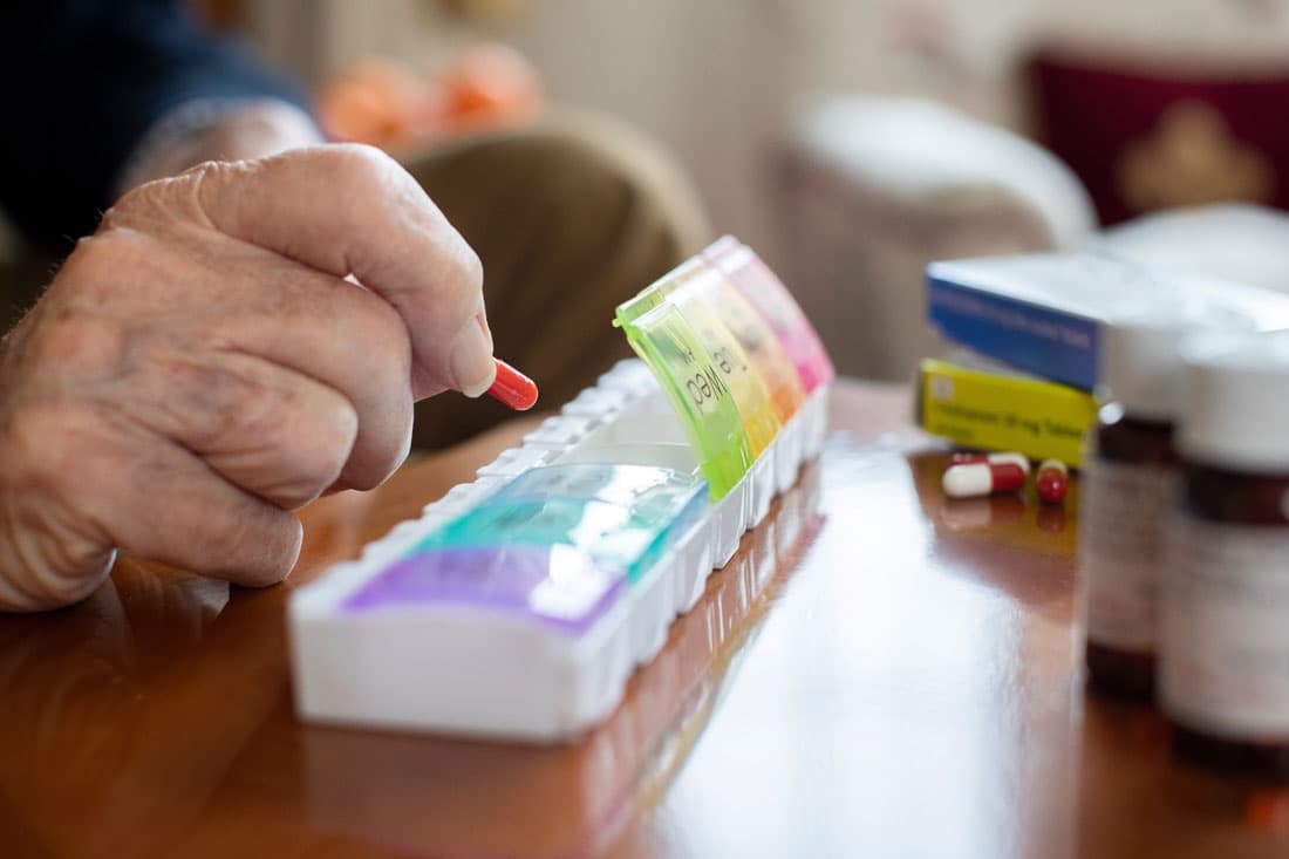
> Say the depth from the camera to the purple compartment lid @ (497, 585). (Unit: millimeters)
Estimated at 467 millimeters.
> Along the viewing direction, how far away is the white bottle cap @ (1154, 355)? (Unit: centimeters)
Roughly 46.5 centimeters.
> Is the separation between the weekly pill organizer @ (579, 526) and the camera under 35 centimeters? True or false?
false
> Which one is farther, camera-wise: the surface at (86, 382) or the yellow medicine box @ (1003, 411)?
Probably the yellow medicine box @ (1003, 411).
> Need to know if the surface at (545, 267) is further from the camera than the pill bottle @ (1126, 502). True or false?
true
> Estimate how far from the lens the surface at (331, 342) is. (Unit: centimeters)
52.2 centimeters.
